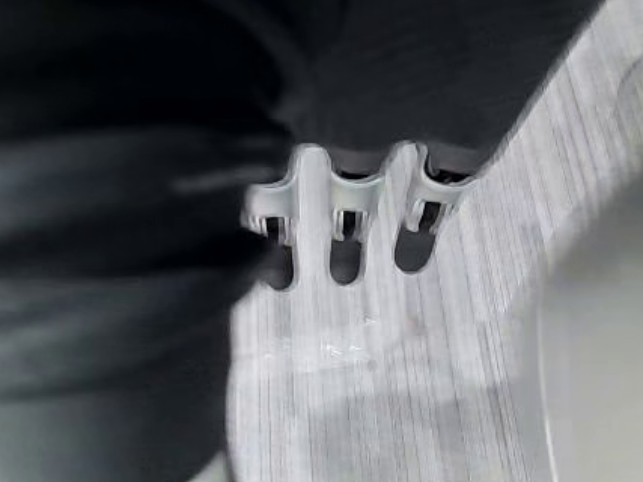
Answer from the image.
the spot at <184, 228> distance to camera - 5.3 cm.
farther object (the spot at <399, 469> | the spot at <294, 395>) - The spot at <294, 395>.
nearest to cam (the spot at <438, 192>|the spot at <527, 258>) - The spot at <438, 192>.
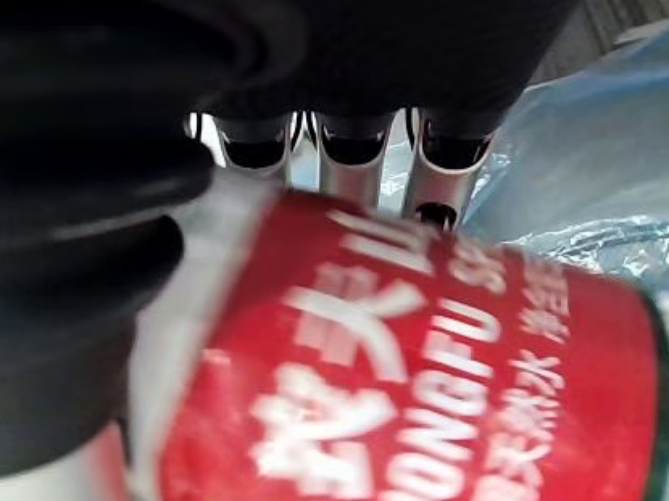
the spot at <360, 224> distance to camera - 8.6 cm.
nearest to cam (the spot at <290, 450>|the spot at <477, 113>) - The spot at <290, 450>.
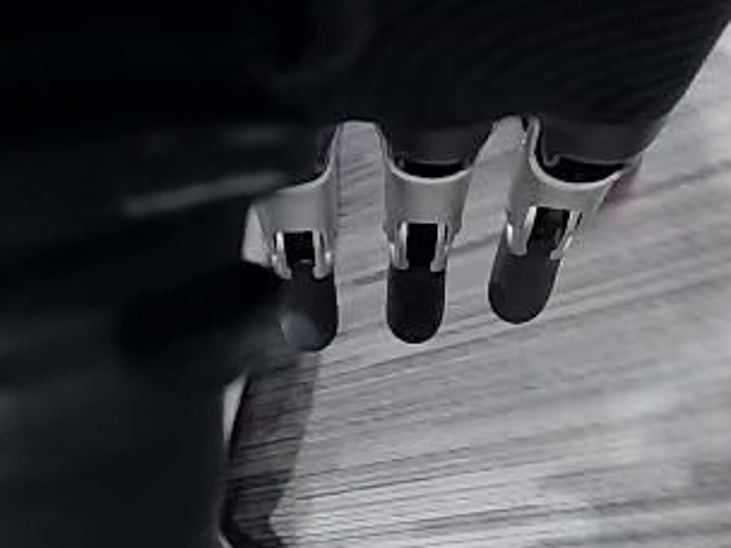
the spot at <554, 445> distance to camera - 59.5 cm.
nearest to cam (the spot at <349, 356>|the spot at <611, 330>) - The spot at <611, 330>.
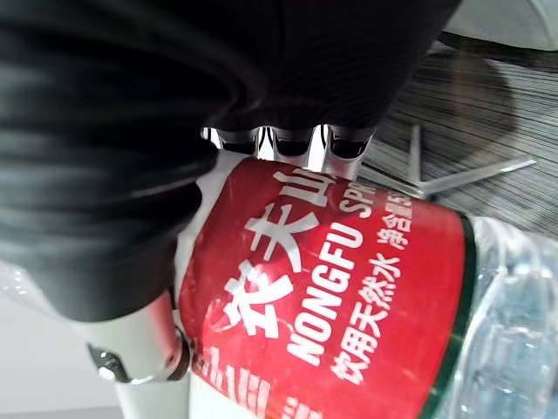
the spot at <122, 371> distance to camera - 6.6 cm.
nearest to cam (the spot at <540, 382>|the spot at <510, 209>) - The spot at <540, 382>.
